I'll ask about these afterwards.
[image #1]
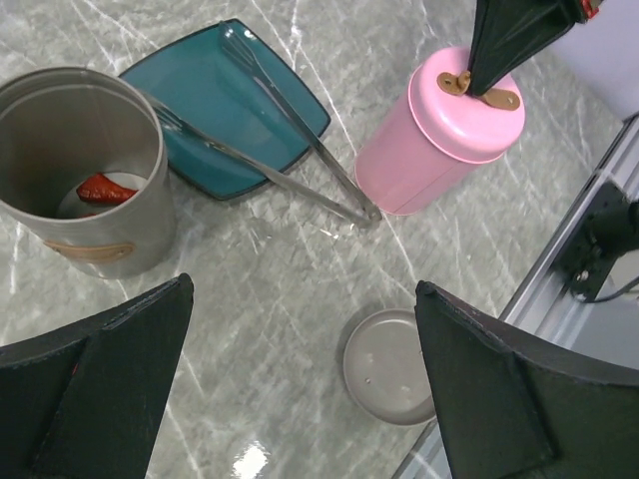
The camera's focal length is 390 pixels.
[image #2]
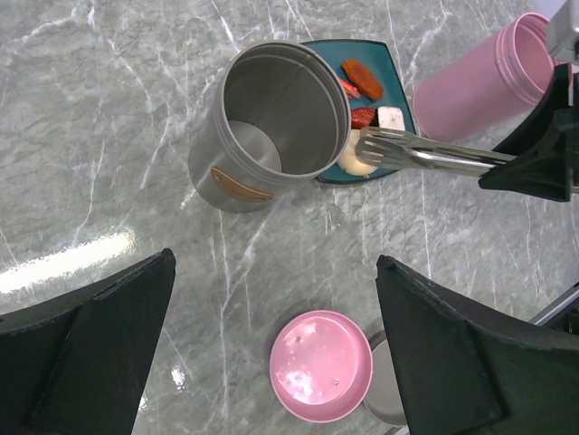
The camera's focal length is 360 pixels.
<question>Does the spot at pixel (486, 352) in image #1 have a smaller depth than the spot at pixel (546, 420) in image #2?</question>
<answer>nope</answer>
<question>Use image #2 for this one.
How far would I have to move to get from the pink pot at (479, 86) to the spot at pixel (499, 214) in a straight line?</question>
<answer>232 millimeters</answer>
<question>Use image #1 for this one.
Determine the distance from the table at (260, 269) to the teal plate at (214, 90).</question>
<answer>204 millimeters</answer>
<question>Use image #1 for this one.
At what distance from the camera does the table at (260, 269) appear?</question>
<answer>399 millimeters</answer>
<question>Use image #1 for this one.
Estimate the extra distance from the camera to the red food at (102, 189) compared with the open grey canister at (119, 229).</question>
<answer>101 millimeters</answer>
